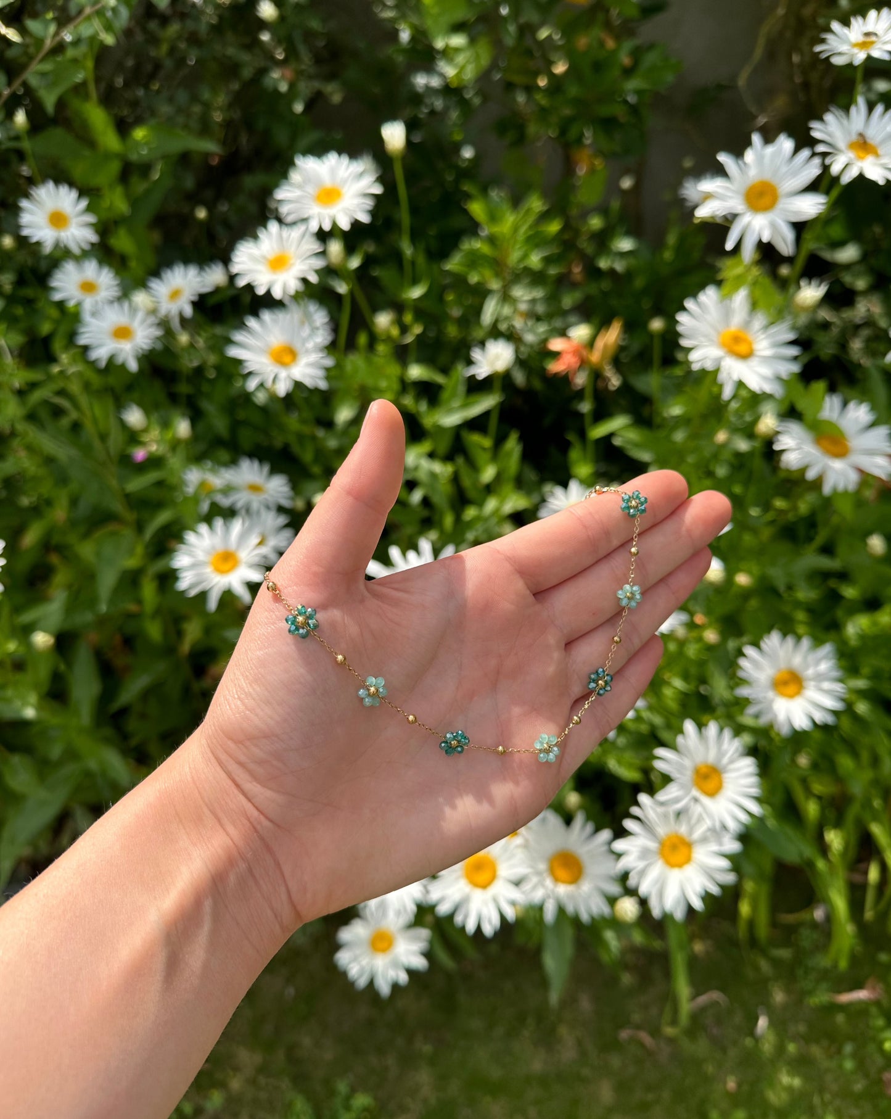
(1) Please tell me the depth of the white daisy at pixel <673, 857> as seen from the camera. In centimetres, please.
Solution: 65 centimetres
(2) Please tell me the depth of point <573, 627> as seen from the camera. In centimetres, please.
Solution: 61 centimetres
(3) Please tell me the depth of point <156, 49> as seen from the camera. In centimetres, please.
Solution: 79 centimetres
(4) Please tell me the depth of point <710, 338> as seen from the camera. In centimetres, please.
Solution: 62 centimetres
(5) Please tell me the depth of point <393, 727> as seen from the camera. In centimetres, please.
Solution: 57 centimetres
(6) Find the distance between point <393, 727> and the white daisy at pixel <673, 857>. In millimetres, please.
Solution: 197 millimetres
